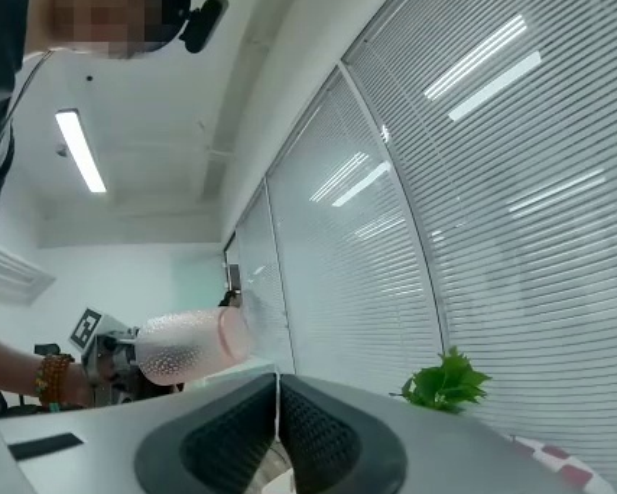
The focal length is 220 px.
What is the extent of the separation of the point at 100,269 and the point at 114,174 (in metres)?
1.432

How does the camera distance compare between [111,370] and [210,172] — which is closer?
[111,370]

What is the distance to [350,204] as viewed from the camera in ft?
3.407

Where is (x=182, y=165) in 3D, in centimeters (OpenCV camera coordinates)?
(-179.8, -123.6, 283.4)

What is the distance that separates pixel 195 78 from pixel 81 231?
9.357 feet

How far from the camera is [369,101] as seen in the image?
0.911 m

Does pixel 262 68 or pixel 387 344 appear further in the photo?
pixel 262 68

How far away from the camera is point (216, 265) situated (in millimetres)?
3327

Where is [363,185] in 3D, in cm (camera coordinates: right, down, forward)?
(24.5, -27.4, 96.7)

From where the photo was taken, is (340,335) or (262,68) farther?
(262,68)

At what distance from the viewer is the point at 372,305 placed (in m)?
0.911

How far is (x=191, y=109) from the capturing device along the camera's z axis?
6.723ft

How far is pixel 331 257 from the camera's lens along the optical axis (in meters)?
1.152

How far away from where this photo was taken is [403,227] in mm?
796

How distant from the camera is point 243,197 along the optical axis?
241.9 centimetres

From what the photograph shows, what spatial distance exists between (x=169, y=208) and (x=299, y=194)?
2.936 meters

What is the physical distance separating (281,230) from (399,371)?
1.225 m

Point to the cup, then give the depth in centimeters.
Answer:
(182, 343), 16.1 centimeters
